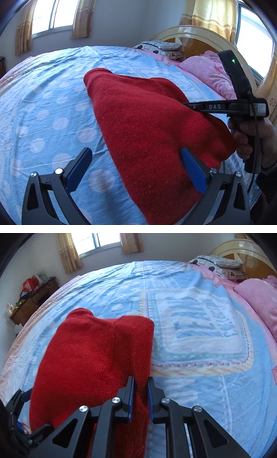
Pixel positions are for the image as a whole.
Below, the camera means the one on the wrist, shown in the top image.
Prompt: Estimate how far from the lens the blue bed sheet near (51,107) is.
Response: ~160 millimetres

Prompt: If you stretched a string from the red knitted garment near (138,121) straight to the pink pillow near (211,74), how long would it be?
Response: ~732 millimetres

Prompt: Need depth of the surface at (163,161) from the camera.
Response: ~88 millimetres

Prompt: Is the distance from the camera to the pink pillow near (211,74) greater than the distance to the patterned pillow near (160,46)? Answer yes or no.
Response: no

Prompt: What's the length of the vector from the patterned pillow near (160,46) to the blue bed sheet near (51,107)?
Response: ~1203 millimetres

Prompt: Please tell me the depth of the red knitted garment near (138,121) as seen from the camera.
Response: ~112 millimetres

